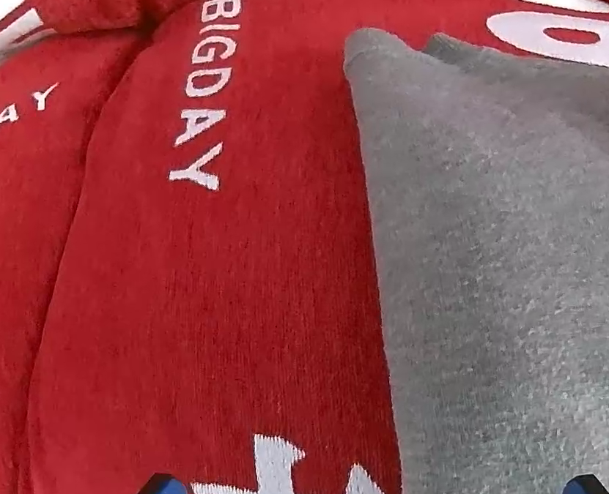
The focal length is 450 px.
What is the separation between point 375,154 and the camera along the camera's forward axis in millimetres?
212

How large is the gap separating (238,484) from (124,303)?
0.123 m

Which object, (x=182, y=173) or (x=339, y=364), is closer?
(x=339, y=364)

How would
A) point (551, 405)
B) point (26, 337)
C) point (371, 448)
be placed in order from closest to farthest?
1. point (551, 405)
2. point (371, 448)
3. point (26, 337)

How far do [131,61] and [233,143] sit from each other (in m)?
0.197

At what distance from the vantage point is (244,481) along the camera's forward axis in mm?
195

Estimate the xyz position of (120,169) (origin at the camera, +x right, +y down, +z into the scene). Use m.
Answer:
(-0.130, -0.059, 0.301)

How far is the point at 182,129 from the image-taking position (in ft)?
0.960

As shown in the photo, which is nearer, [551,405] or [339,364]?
[551,405]

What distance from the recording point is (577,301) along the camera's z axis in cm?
16.0

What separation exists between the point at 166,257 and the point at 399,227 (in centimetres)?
13.4

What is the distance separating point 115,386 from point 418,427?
0.562ft

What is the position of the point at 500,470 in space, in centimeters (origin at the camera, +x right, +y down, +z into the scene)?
(6.7, 7.6, 13.2)

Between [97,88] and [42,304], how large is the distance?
0.656 feet

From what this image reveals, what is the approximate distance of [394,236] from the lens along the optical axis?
0.194 m

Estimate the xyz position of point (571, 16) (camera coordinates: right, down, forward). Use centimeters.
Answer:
(20.2, -20.2, 29.0)

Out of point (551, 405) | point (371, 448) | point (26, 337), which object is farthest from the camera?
point (26, 337)

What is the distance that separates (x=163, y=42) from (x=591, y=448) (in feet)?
1.380

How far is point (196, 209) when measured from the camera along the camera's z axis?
25.9cm

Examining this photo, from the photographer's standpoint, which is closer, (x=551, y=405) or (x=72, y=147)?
(x=551, y=405)

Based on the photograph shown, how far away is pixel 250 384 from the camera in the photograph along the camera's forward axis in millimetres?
213

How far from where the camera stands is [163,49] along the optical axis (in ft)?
1.174

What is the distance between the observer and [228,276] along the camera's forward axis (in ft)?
0.777
